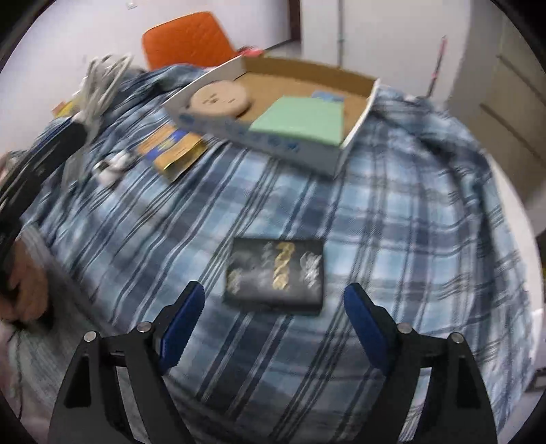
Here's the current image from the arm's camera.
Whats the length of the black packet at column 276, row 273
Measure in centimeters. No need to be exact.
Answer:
In the real world, the longest dimension of the black packet at column 276, row 273 is about 6 cm.
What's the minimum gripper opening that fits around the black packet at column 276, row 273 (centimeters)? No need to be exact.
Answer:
The breadth of the black packet at column 276, row 273 is about 4 cm.
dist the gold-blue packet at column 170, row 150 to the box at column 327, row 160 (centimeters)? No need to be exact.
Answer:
The distance of the gold-blue packet at column 170, row 150 from the box is about 16 cm.
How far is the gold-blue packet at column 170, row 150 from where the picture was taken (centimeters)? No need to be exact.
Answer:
Looking through the camera, the gold-blue packet at column 170, row 150 is about 20 cm away.
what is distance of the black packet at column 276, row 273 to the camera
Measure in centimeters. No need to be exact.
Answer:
The black packet at column 276, row 273 has a depth from the camera of 13 cm.
